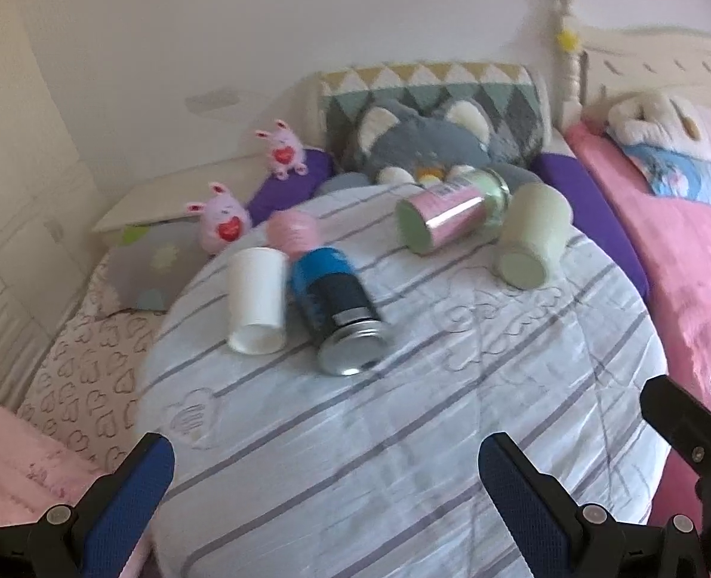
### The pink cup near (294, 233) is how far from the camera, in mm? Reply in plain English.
In this image, the depth of the pink cup near (294, 233) is roughly 384 millimetres.

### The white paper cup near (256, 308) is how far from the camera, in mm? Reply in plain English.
In this image, the depth of the white paper cup near (256, 308) is roughly 316 millimetres.

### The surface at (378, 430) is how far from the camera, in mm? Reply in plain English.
In this image, the depth of the surface at (378, 430) is roughly 267 millimetres.

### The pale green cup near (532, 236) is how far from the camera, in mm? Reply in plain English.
In this image, the depth of the pale green cup near (532, 236) is roughly 323 millimetres.

